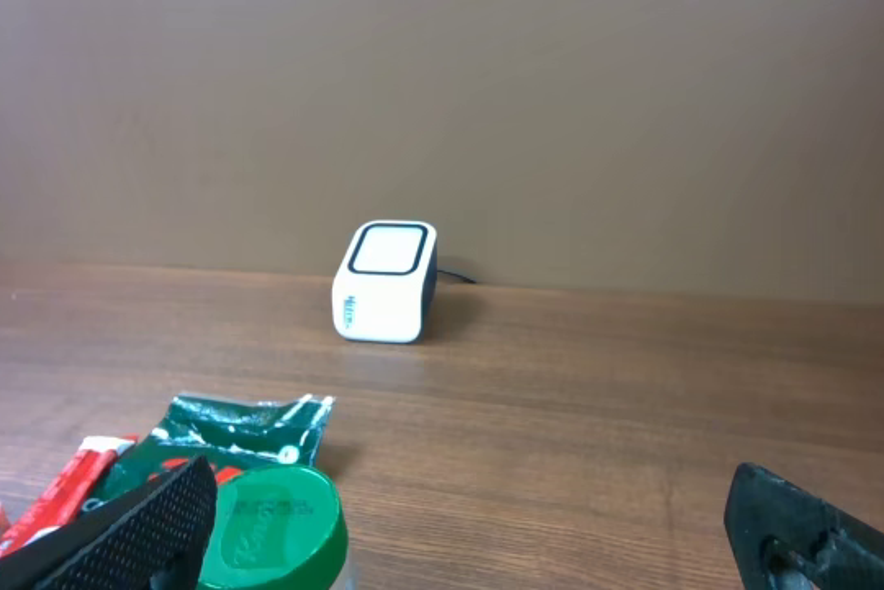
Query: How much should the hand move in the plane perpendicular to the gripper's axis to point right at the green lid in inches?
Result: 3.1 in to the left, 4.4 in down
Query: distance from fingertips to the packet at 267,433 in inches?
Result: 12.3 in
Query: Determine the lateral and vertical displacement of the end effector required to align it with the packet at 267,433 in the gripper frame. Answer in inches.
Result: 5.6 in to the left, 6.7 in down
